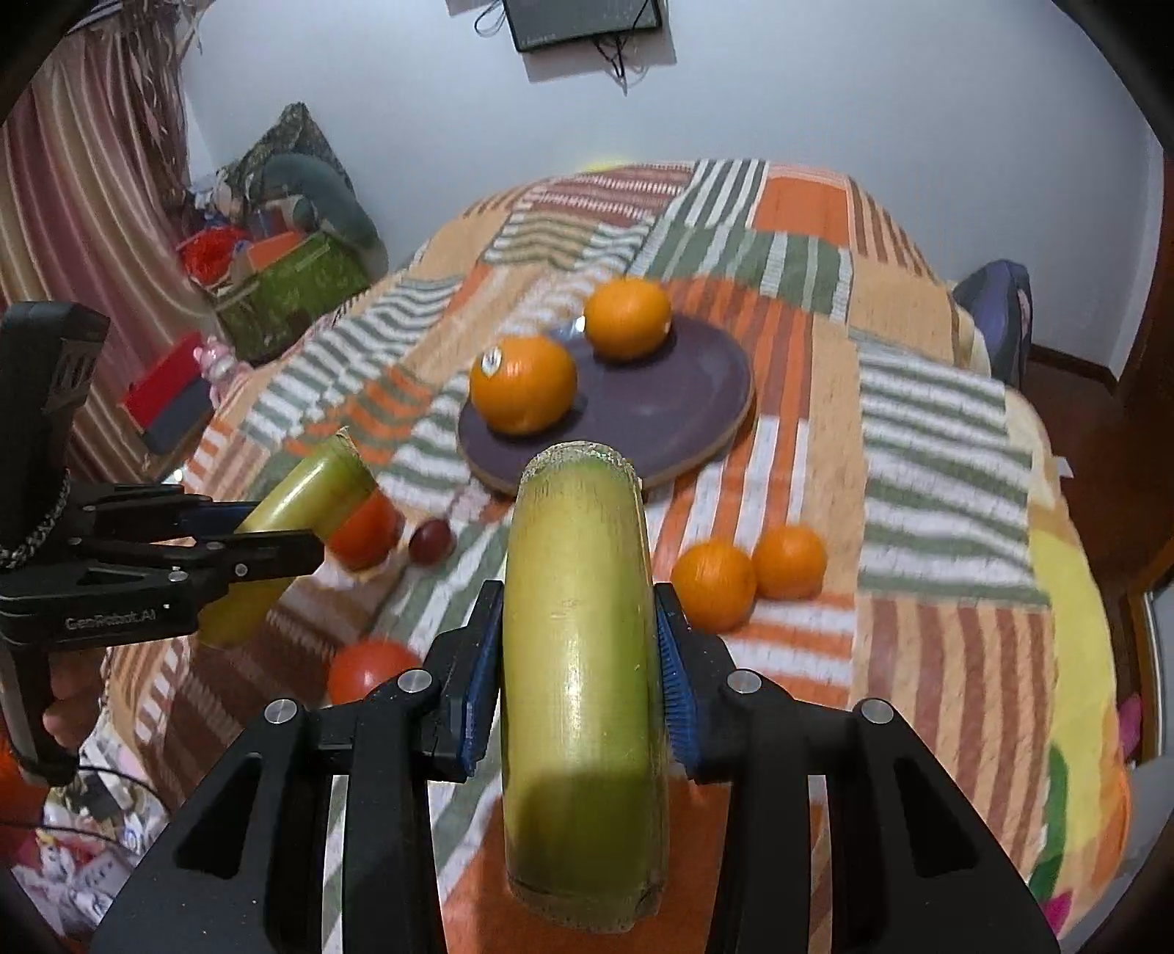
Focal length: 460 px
| the small orange near (523, 382) width across | 2.5 inches |
| the big red tomato near (360, 667) distance from viewpoint | 5.8 inches |
